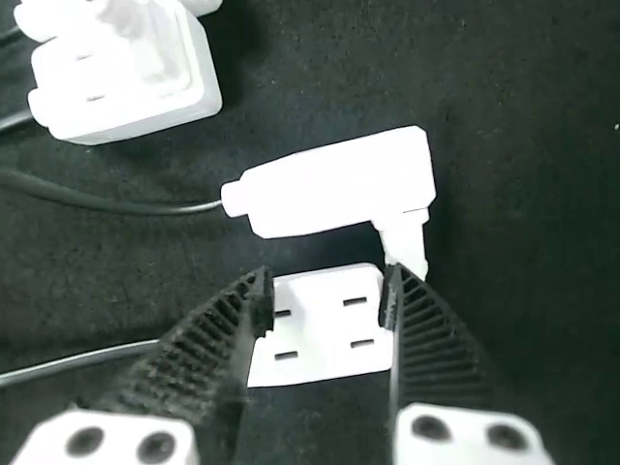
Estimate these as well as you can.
what depth is the angled white plug at [339, 194] at
Tell me briefly.
Answer:
The distance from the camera to the angled white plug at [339, 194] is 0.112m.
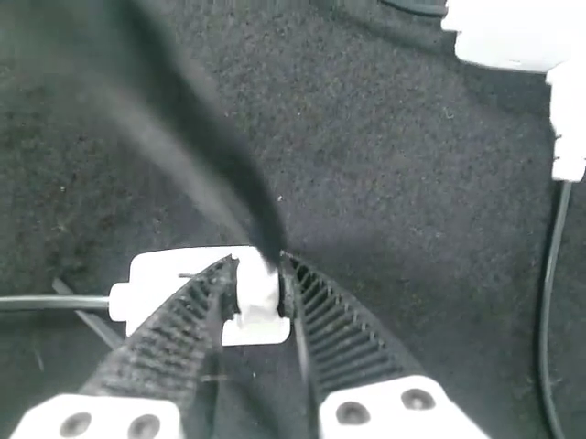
what depth is the white two-prong plug at [513, 31] at
Tell me briefly.
Answer:
The distance from the camera to the white two-prong plug at [513, 31] is 0.128m.
